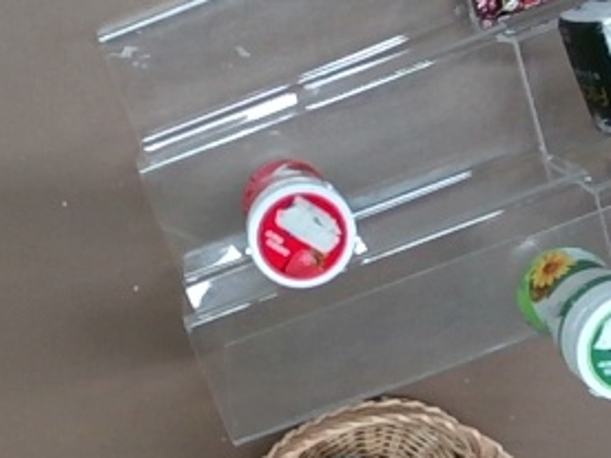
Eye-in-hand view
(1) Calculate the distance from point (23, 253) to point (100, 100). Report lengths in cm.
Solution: 11.6cm
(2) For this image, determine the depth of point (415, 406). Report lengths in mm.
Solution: 610mm
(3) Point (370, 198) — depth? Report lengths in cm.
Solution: 58.4cm
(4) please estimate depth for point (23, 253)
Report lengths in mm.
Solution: 574mm
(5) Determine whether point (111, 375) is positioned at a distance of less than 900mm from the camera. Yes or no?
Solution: yes
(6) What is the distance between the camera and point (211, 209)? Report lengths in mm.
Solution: 575mm
